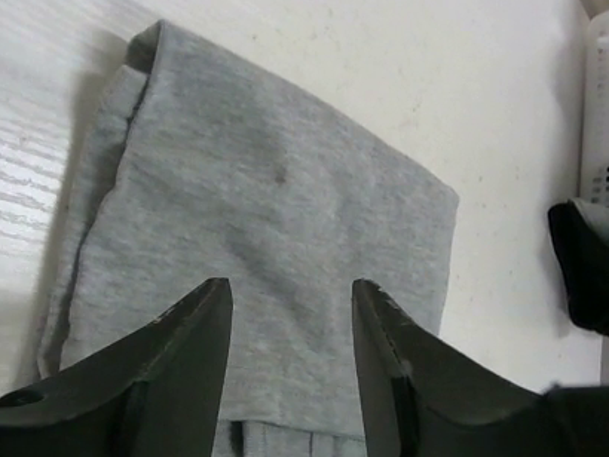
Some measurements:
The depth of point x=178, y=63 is 0.181 m.
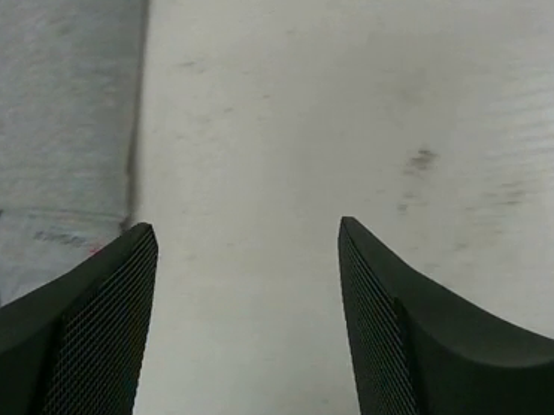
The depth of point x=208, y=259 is 0.248 m.
